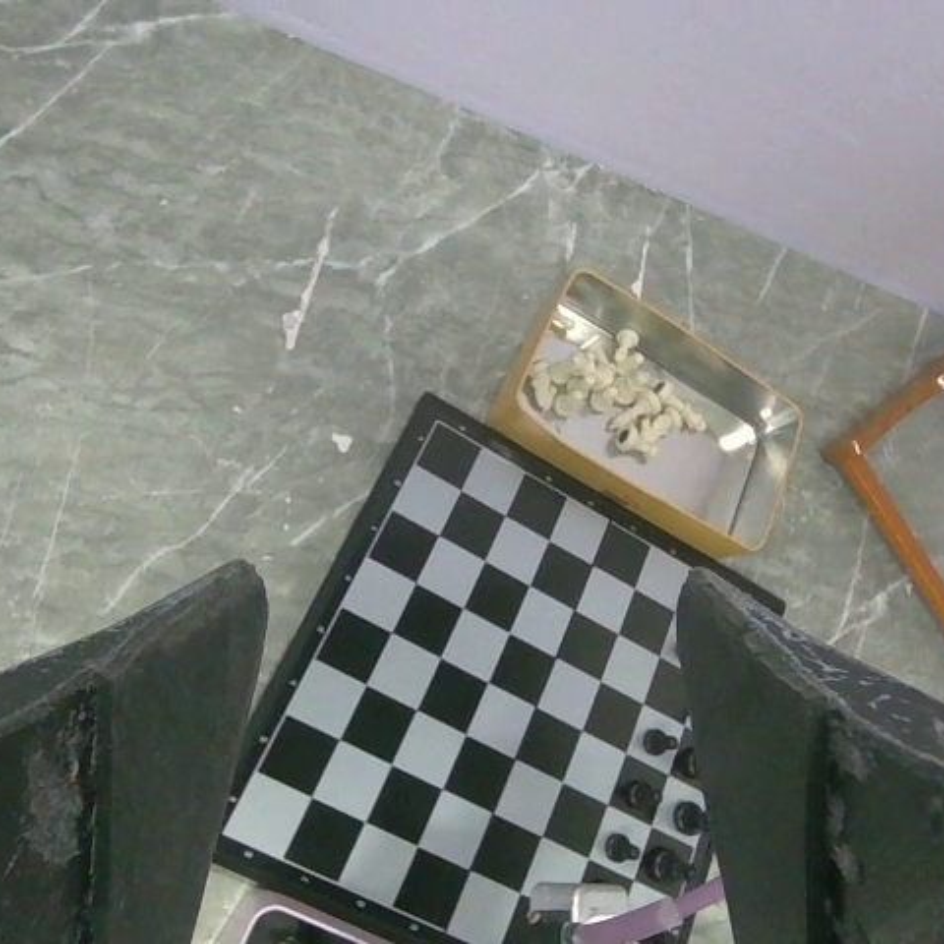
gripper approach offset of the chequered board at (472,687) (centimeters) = 13.2
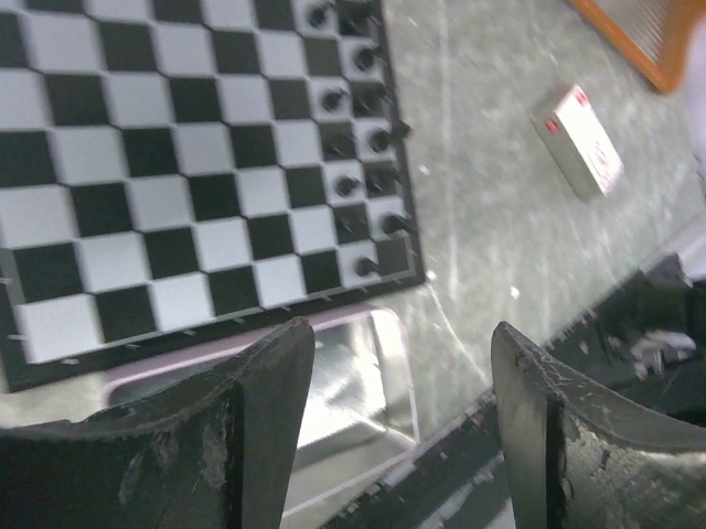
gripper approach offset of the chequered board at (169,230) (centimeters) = 12.3
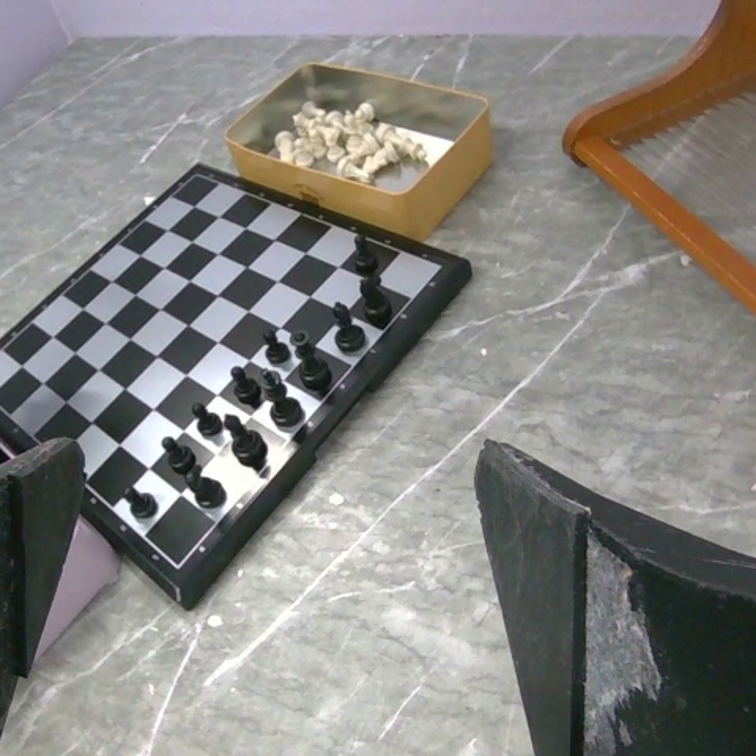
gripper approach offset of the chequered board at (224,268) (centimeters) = 31.0
